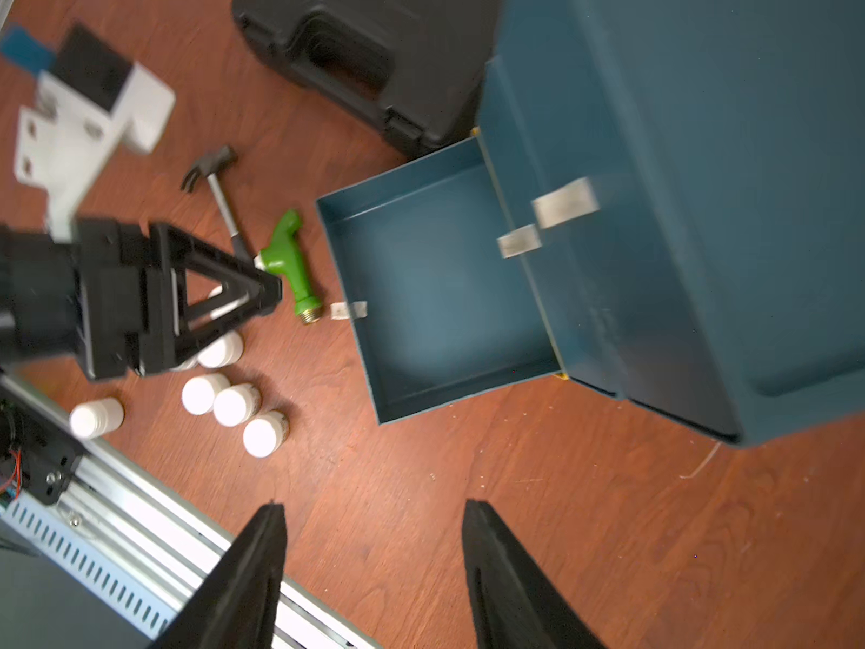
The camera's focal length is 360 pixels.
Measured left/right from the fingertips, the green toy drill near (280, 258) sits 3.8 in left.
Along the gripper's own axes, the black case near (392, 57) is offset from the fingertips by 0.3 in right, 5.3 in up and 11.2 in forward.
The approach depth from the fingertips to the green toy drill near (280, 258) is about 10.6 in.
